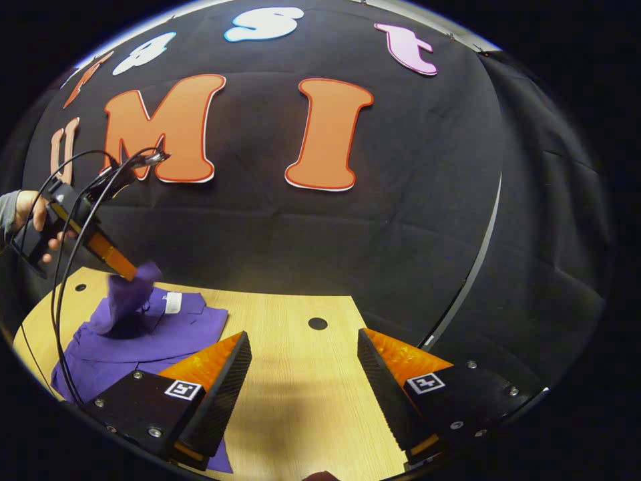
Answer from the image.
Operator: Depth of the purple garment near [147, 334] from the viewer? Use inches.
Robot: 12.9 in
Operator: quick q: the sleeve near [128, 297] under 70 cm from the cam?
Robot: yes
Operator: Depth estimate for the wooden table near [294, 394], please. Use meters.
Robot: 0.302 m
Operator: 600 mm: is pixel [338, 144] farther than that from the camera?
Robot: no
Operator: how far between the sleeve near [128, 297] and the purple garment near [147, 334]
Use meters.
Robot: 0.131 m
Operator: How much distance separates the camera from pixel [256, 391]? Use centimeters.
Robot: 29.3 cm
